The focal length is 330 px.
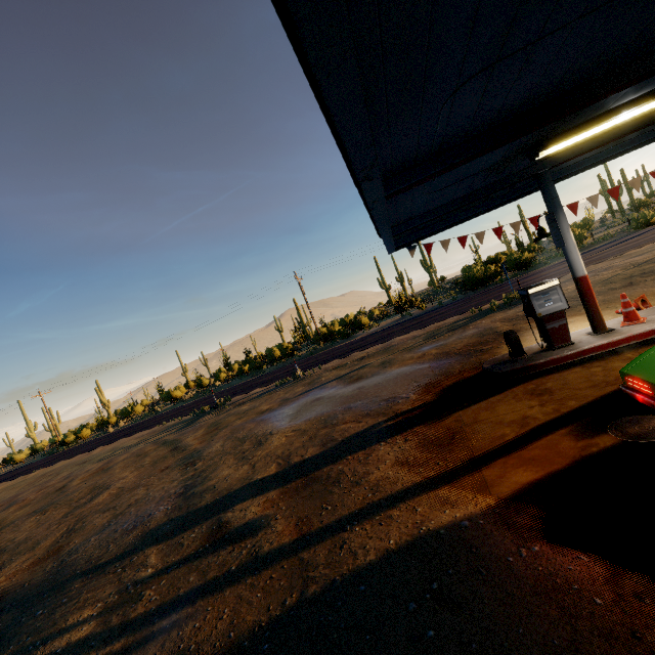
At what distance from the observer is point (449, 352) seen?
458 inches

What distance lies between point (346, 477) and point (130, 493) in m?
8.41

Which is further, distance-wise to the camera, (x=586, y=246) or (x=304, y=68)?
(x=586, y=246)

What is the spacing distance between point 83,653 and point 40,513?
40.3 feet

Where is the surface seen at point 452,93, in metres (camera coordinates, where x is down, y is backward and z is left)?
(-2.19, -3.06, -1.17)

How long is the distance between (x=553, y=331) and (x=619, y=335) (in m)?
1.17

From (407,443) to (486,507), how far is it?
2.39 meters

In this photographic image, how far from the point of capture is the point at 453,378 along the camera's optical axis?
902cm

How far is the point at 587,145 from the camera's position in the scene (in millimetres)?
7070

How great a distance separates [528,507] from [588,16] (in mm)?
4689

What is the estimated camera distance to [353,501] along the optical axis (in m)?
5.04

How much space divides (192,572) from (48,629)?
233 centimetres

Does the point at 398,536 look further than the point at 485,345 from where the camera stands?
No

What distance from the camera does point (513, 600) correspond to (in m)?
2.74

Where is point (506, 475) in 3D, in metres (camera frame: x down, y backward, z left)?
(1.94, -4.30, -2.35)

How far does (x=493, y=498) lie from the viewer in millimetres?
3990

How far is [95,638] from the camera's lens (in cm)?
431

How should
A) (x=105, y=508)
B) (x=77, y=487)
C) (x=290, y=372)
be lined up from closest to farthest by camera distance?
1. (x=105, y=508)
2. (x=77, y=487)
3. (x=290, y=372)

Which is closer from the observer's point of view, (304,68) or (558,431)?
(304,68)

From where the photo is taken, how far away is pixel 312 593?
11.9 ft

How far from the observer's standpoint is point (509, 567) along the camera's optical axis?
9.91 feet

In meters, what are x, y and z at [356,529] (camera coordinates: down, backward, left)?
(2.70, -4.37, -0.39)

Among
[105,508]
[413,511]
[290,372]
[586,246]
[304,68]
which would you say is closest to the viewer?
[304,68]
